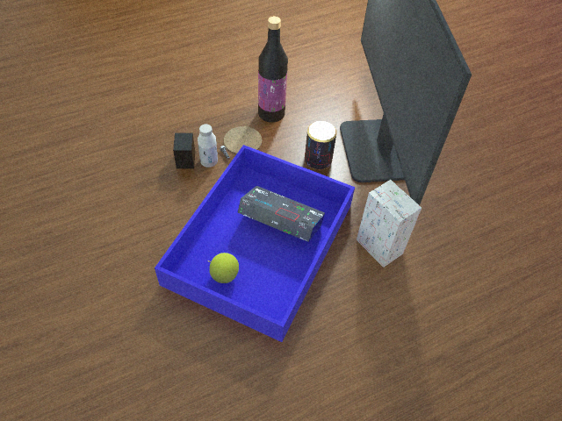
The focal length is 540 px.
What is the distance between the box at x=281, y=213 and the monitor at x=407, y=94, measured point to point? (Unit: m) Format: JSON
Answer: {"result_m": 0.38}
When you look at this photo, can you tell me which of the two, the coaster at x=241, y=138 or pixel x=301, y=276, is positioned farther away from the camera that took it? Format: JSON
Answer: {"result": "coaster at x=241, y=138"}
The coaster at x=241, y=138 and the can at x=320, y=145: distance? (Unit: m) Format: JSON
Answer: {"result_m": 0.24}
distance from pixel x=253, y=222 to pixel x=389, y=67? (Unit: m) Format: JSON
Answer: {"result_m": 0.49}
